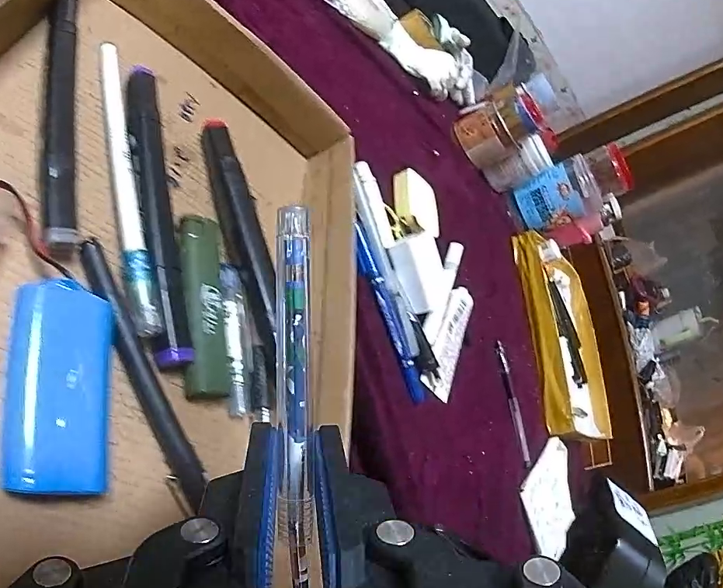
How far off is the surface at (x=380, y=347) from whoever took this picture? About 32.6 cm.
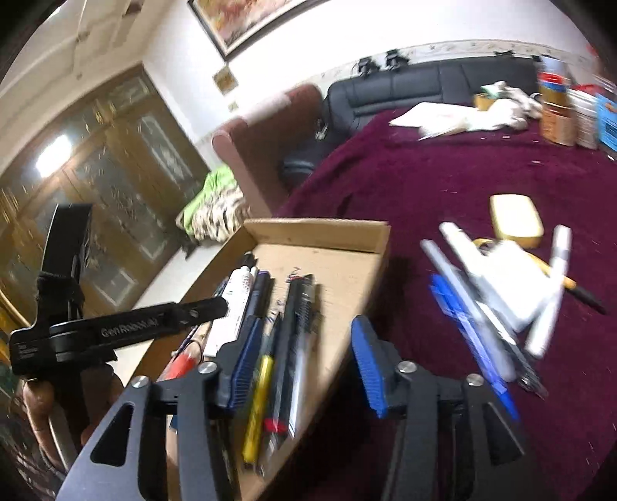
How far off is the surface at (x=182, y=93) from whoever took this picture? About 211.8 cm.
